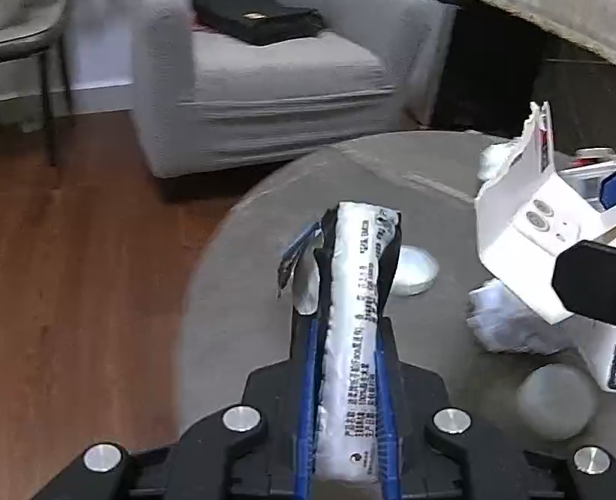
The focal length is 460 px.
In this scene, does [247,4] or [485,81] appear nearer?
[247,4]

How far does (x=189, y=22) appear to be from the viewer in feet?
2.649

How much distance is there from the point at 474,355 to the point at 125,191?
1.115 metres

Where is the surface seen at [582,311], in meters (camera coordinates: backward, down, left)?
(-0.096, 0.016, -0.065)

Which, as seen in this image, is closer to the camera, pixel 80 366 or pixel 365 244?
pixel 365 244

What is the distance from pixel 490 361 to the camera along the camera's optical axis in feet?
0.717

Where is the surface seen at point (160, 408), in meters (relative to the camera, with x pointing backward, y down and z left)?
(-0.720, 0.268, 0.251)

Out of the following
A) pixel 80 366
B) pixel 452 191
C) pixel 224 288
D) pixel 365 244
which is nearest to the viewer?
pixel 365 244

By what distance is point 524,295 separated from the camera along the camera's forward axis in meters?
0.114

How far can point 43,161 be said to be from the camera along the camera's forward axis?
1.234 metres

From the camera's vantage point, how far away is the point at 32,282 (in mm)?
884

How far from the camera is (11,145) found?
1292 millimetres

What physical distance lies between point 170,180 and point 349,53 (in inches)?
22.99

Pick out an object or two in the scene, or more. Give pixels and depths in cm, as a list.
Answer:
- black-and-white tissue packet (360, 287): 10.9 cm
- grey armchair (258, 70): 94.9 cm
- crumpled white wad (506, 325): 21.6 cm
- round grey table (236, 302): 23.5 cm

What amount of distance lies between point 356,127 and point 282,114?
0.222 m

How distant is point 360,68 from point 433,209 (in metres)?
0.838

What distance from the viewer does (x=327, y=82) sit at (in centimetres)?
102.8

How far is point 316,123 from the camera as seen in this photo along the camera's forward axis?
42.79 inches
